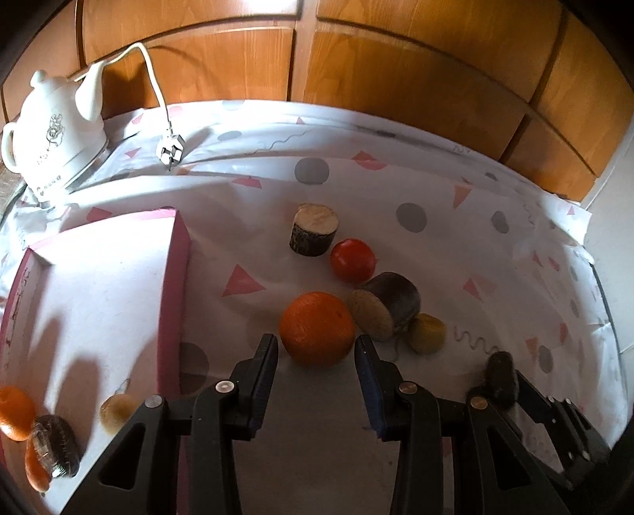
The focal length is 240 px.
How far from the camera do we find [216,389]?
0.074m

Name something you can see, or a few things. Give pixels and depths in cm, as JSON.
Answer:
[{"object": "bench", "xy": [396, 189], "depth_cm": 21.2}]

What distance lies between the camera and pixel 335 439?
108 mm

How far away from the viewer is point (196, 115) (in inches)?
9.88

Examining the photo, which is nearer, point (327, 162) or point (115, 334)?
point (115, 334)

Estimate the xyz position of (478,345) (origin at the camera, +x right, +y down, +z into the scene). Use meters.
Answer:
(0.127, 0.054, 0.152)

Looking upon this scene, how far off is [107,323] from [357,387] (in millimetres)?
163

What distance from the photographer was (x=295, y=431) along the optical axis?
107 mm

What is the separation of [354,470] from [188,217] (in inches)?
8.04

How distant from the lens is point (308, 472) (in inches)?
3.76

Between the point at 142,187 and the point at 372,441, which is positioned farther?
the point at 142,187

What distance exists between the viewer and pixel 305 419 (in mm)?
112

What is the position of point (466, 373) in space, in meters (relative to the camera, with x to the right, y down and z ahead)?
(0.107, 0.069, 0.138)

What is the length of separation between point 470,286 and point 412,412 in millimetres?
163

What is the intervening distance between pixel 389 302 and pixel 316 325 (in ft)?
0.138

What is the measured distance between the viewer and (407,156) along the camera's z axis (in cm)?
27.0

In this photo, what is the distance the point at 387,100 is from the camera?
273mm

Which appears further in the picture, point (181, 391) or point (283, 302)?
point (283, 302)
